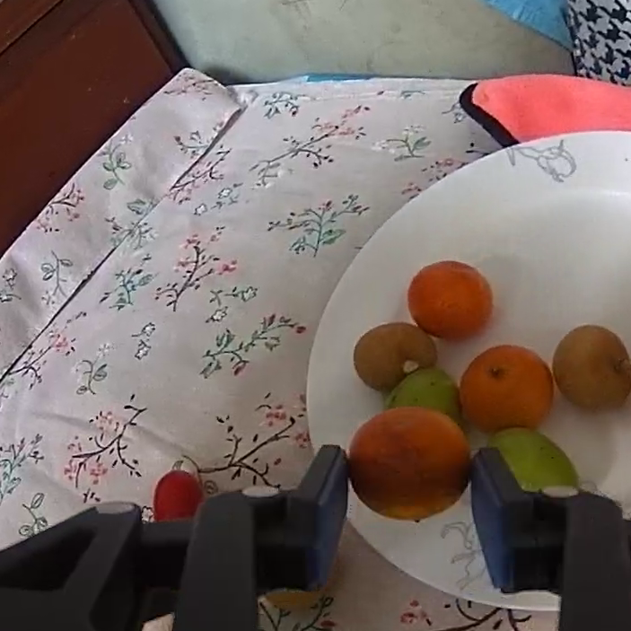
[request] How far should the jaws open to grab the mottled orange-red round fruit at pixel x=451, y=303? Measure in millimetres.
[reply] Approx. 32 mm.
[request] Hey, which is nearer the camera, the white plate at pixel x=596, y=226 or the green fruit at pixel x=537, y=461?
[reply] The green fruit.
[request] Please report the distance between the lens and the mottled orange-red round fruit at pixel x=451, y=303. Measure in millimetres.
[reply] Approx. 246 mm.
